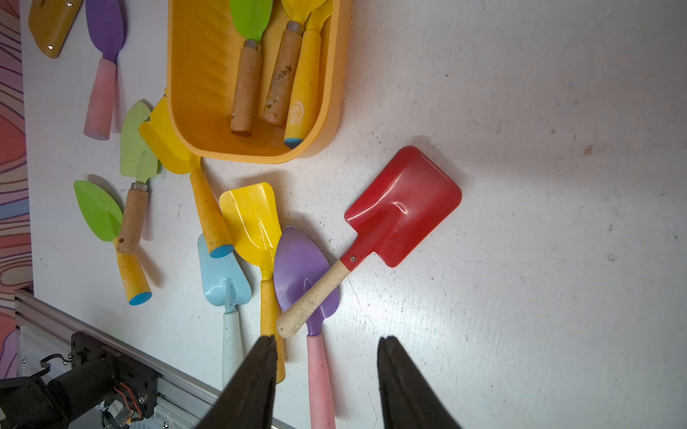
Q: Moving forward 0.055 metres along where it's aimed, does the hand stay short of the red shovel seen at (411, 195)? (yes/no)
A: yes
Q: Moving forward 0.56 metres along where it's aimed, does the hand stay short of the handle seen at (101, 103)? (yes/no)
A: no
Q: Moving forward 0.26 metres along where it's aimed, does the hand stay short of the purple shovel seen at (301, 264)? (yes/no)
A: no
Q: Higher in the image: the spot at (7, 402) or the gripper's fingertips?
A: the gripper's fingertips
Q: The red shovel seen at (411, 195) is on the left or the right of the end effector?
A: right
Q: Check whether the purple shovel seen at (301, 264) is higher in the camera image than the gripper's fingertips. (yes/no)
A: yes
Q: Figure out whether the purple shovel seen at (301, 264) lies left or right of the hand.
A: left
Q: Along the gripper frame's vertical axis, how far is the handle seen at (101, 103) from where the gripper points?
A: up by 0.068 metres
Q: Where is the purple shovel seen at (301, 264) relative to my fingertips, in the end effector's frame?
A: left by 0.035 metres, down by 0.071 metres, forward by 0.144 metres
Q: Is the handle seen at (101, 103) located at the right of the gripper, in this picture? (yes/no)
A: no
